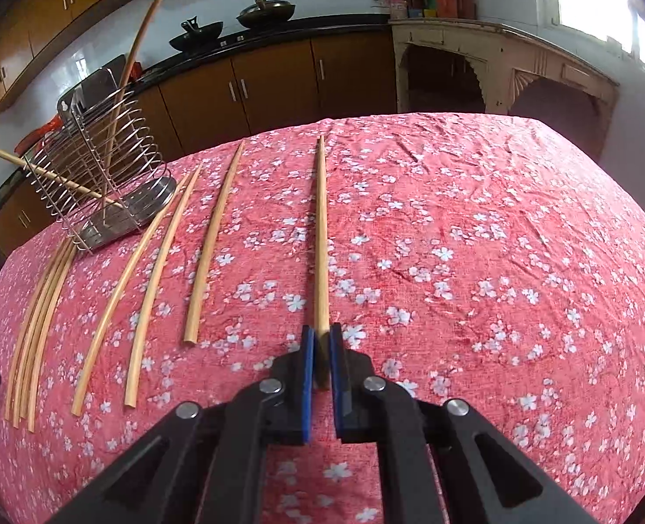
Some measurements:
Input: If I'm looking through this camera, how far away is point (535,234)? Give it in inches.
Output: 6.1in.
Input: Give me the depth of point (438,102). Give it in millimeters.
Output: 845mm.
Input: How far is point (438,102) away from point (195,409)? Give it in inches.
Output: 44.7in.
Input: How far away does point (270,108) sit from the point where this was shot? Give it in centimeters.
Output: 115.8cm.
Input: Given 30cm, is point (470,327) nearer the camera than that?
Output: Yes.
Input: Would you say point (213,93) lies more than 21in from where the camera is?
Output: Yes.
